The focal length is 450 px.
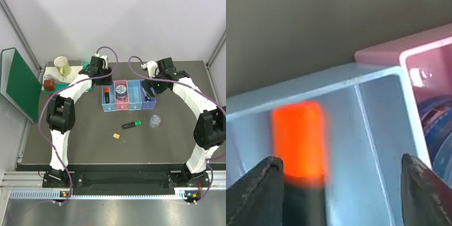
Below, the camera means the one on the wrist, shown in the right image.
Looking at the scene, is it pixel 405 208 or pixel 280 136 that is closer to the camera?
pixel 405 208

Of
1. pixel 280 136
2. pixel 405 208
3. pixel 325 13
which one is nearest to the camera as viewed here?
pixel 405 208

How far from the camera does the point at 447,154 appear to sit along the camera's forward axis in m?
0.178

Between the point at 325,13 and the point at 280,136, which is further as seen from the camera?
the point at 325,13

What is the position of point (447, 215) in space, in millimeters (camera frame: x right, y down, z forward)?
(23, 21, 93)

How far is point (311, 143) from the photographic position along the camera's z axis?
0.202m

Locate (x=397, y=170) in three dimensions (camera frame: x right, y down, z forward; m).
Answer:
(0.030, 0.029, 0.229)

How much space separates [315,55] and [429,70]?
0.062 metres

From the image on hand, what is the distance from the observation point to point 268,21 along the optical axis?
21.7cm

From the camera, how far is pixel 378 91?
0.200 m

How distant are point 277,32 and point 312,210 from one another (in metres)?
0.087

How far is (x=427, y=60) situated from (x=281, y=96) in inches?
3.98

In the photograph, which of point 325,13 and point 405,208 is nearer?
point 405,208

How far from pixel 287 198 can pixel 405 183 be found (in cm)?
8.6

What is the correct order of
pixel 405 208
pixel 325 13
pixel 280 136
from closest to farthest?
1. pixel 405 208
2. pixel 280 136
3. pixel 325 13

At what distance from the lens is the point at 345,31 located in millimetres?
227

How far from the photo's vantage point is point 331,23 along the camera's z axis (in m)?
0.224

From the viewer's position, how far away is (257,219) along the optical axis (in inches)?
4.27

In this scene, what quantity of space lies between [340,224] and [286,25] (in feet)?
0.352

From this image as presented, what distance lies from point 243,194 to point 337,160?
0.415 ft

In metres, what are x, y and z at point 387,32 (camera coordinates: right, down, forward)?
(0.025, -0.042, 0.232)

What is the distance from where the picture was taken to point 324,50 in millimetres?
225

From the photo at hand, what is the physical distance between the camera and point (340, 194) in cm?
23.5
